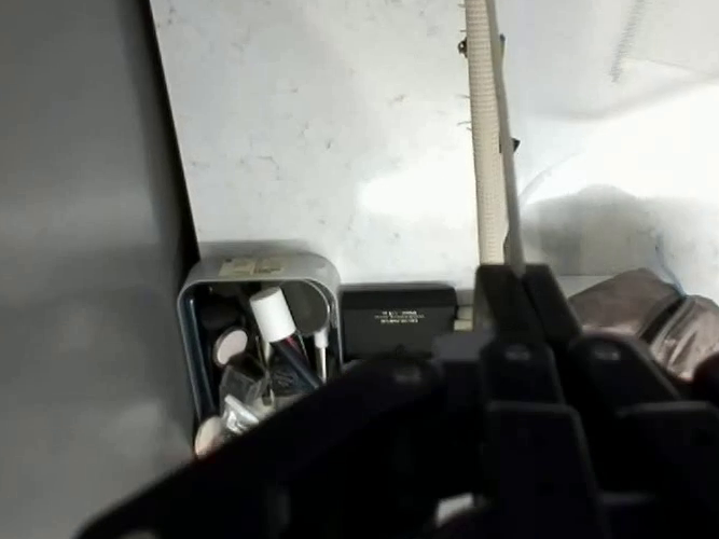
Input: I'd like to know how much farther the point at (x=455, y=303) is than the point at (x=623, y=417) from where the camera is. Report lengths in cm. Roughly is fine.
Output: around 66 cm
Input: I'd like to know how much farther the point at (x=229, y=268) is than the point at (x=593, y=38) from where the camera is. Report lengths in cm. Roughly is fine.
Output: around 11 cm
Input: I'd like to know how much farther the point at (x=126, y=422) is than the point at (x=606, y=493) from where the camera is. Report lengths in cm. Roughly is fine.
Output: around 55 cm
